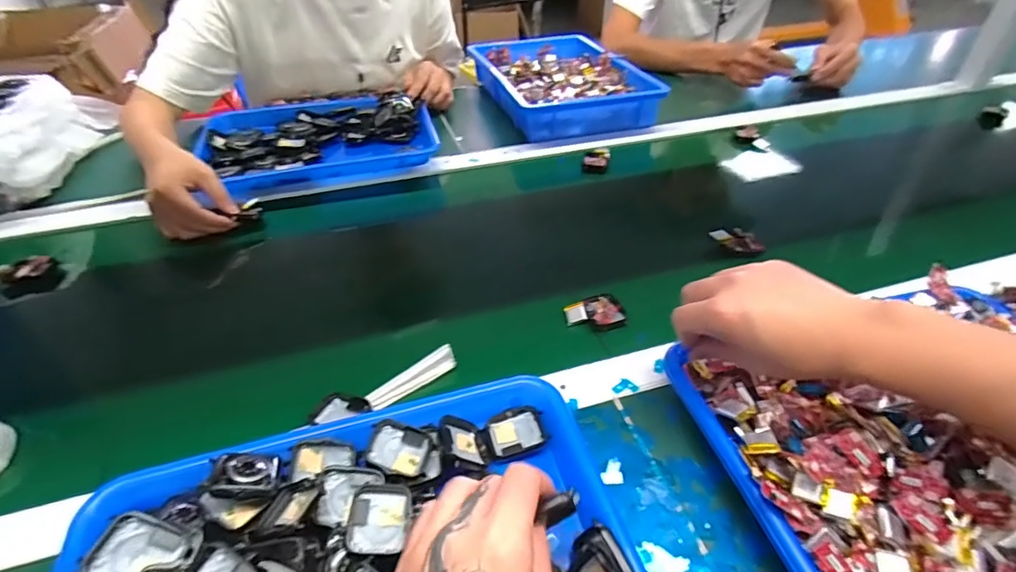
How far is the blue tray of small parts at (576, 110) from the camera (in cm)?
92.7
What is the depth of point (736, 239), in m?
0.589
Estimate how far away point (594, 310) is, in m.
0.508
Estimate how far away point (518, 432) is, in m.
0.395
